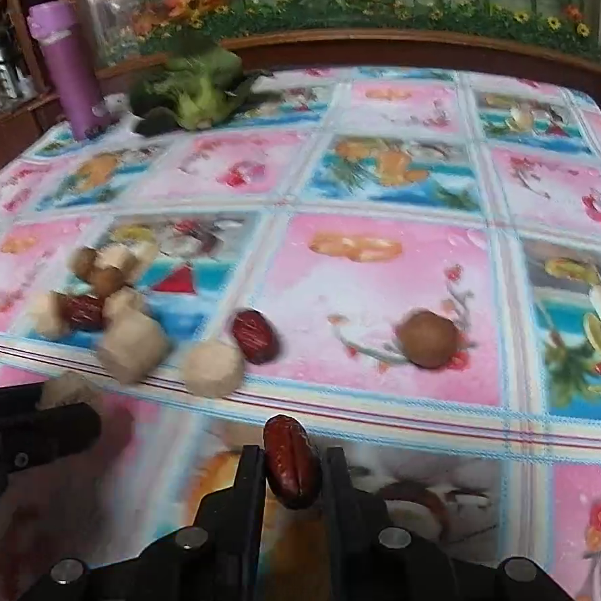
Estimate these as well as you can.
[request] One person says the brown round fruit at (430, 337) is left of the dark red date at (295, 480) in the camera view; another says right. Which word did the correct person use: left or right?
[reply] Right.
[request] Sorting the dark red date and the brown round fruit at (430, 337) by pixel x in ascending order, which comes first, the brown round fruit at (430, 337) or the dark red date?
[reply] The dark red date.
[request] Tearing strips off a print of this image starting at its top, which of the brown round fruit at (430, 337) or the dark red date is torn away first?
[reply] The brown round fruit.
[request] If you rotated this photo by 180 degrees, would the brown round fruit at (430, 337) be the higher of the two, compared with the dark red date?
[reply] No.
